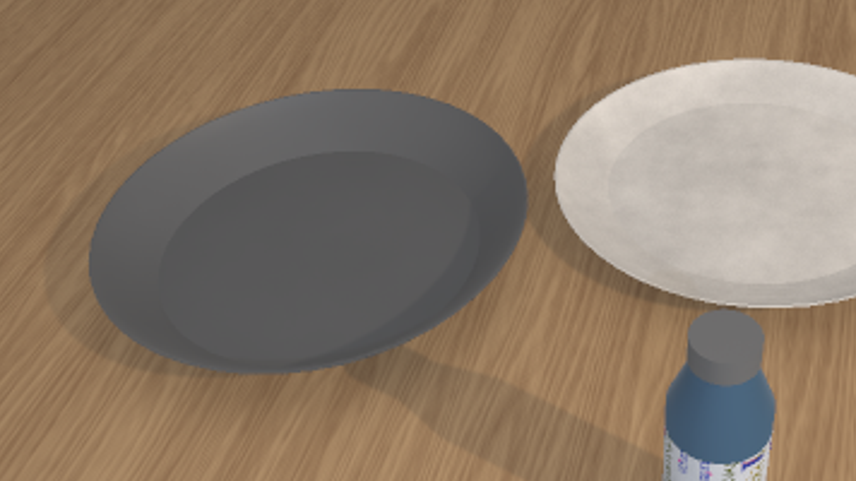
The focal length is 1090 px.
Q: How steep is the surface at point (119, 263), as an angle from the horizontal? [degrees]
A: 43
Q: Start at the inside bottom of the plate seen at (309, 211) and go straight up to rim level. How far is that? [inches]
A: 1.2
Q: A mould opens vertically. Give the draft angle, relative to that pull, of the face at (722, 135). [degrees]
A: 90
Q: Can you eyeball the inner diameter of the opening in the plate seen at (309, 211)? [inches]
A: 10.5
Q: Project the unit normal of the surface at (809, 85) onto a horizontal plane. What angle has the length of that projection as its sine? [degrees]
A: 23
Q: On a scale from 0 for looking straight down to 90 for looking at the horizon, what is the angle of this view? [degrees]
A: 50
